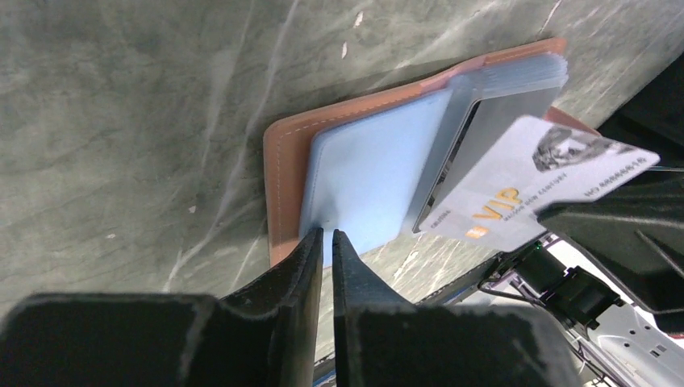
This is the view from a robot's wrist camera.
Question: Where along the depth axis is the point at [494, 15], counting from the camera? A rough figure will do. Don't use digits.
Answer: Thirteen centimetres

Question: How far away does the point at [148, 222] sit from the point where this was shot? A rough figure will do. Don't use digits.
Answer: Ten centimetres

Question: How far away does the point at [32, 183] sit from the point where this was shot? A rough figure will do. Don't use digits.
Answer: Eight centimetres

